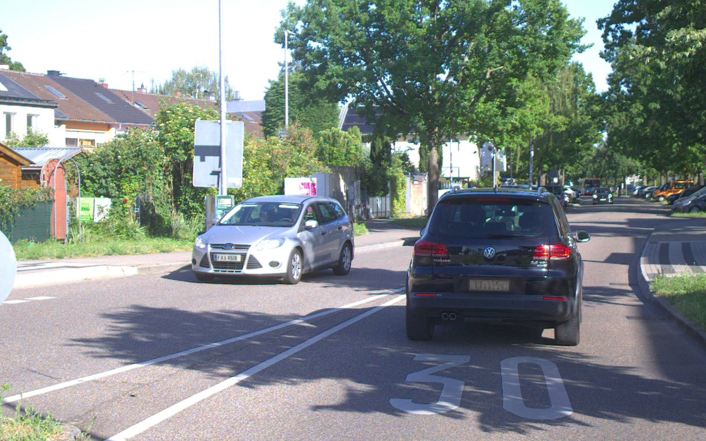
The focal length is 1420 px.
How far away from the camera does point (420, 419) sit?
985 cm

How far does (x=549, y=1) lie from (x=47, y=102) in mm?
26958

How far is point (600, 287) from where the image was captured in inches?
553

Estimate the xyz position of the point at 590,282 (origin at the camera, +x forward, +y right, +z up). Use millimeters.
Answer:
(14121, 2355, -611)

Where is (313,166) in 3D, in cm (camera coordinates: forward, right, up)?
(4798, -134, 182)

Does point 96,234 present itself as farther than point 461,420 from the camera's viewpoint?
Yes

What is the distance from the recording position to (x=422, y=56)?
184 ft

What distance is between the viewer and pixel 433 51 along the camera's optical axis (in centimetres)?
5587

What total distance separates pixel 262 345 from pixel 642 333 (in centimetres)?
471

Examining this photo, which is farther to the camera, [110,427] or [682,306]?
[682,306]

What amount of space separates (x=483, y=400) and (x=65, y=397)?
10.2 feet

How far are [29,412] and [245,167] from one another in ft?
88.1

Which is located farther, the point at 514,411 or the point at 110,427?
the point at 514,411

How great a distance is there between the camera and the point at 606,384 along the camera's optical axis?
11.8 metres

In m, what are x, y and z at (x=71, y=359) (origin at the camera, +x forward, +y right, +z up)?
(12.62, -2.50, -1.22)

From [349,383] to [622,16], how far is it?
1512 inches

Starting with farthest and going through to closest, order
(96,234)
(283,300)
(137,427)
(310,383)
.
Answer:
(96,234), (283,300), (310,383), (137,427)

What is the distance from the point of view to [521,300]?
14.1m

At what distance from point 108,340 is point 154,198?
22.0 m

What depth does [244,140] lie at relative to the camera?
34779mm

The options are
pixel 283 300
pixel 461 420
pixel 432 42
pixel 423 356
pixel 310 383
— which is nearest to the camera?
pixel 461 420

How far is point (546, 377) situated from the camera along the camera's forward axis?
12111 millimetres

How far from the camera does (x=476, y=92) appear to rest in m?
58.1
